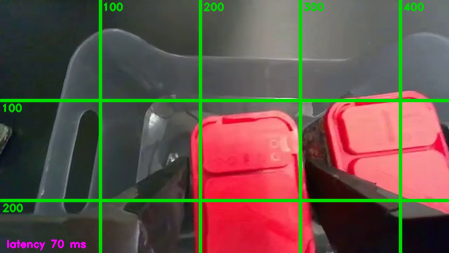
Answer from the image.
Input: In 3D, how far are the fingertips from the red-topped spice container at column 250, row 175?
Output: Estimated at 1.8 cm.
